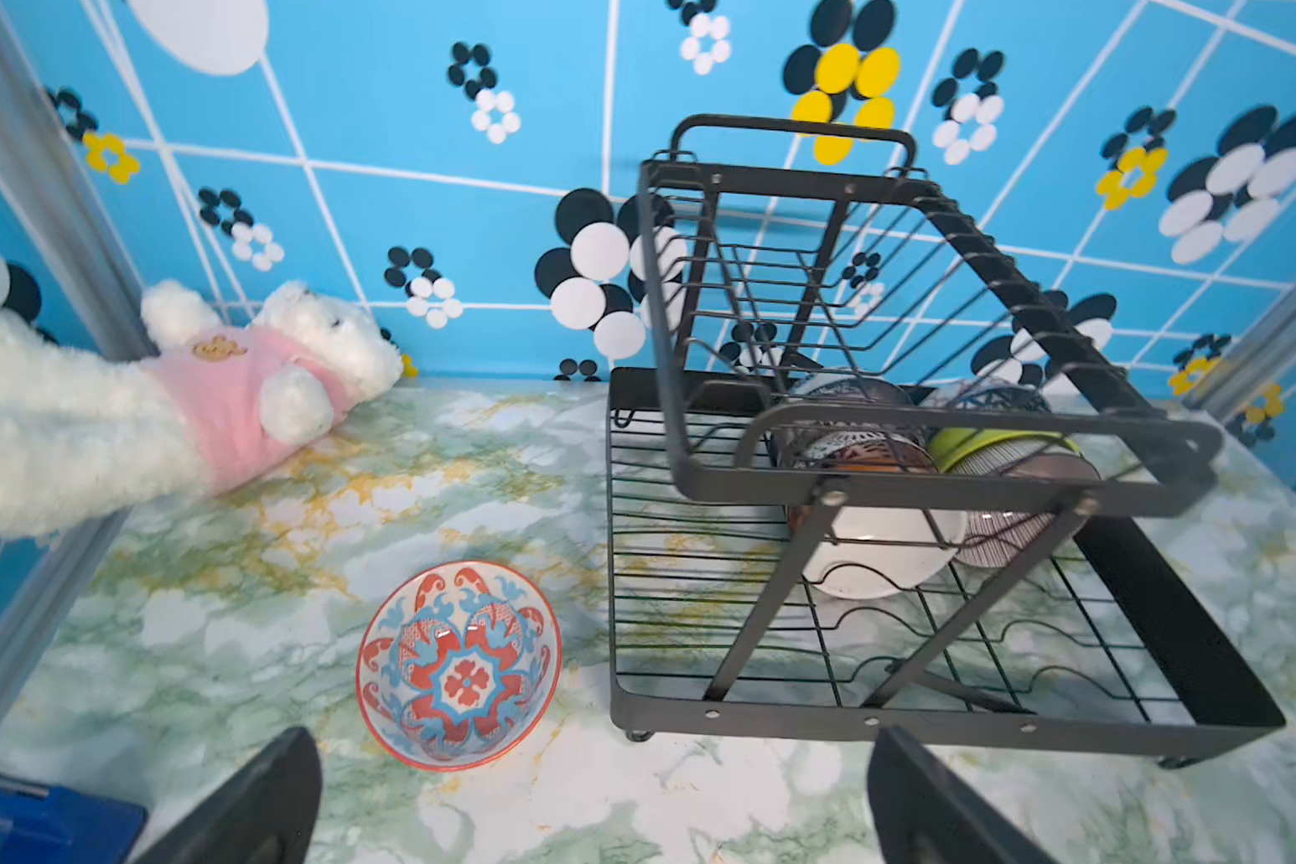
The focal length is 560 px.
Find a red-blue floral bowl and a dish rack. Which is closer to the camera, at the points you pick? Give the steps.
Red-blue floral bowl: pixel (458, 667), depth ~ 39.4 cm
Dish rack: pixel (1067, 649), depth ~ 43.3 cm
Comparison: 39.4 < 43.3
Closer: red-blue floral bowl
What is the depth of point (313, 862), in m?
0.318
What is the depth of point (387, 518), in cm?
47.9
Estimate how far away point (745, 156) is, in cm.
48.6
